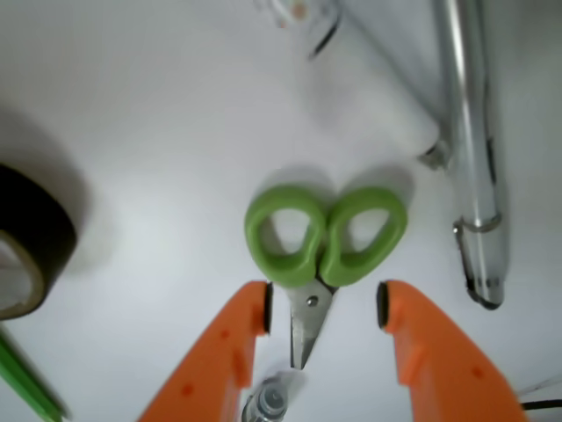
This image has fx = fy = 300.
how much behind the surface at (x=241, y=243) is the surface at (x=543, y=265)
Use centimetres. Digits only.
3.0
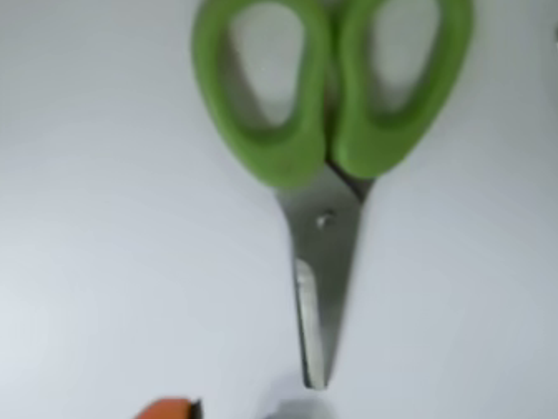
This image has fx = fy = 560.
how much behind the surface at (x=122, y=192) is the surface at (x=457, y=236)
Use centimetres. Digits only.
2.9
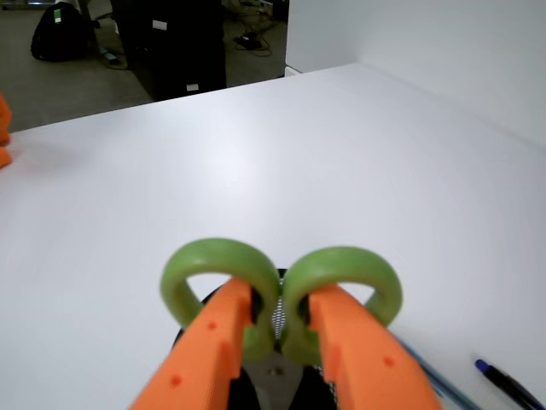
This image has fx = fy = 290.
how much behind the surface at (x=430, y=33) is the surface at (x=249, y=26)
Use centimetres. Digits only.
221.2
